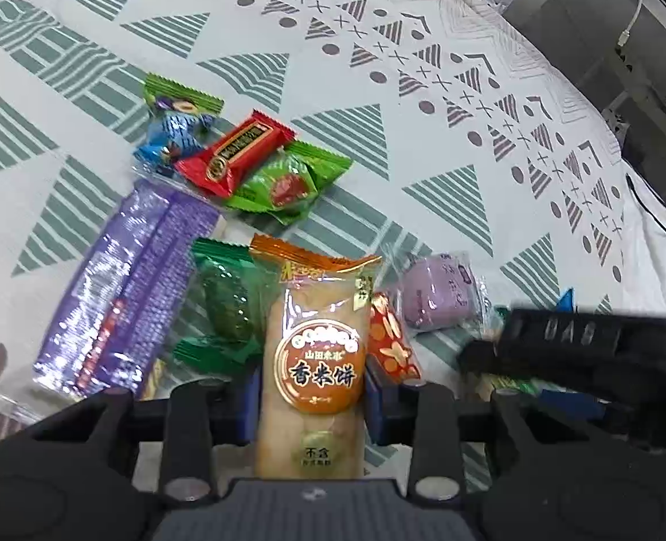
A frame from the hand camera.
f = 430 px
Measure how much further back the patterned cloth located at (32, 121) is relative to the rice cracker pack located at (316, 367). Tell me briefly. 75 millimetres, approximately.
Compared to the point at (173, 493), how much farther from the lens is the point at (373, 167)? Tell me briefly. Around 208 millimetres, I think.
what's the real distance the patterned cloth located at (32, 121) to the rice cracker pack located at (316, 367)
Tell me briefly. It's about 223 millimetres.
how far apart the point at (173, 493) and the point at (191, 119)
Tell me briefly. I get 196 millimetres.
